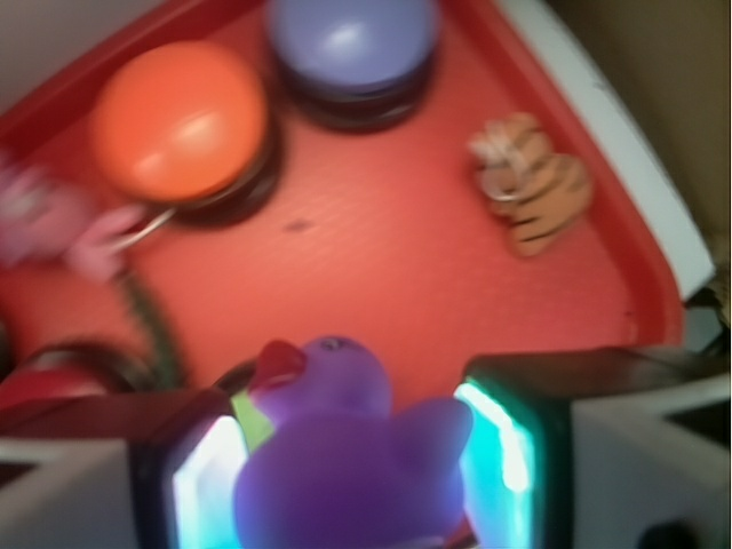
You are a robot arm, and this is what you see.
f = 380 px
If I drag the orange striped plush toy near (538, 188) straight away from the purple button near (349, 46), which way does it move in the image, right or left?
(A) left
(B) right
B
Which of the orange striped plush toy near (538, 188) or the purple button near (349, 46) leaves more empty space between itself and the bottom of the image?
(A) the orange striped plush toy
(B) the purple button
B
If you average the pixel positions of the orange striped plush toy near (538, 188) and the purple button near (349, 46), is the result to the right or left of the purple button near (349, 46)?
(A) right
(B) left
A
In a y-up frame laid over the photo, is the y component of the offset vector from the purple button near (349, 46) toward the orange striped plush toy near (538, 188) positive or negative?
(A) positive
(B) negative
B
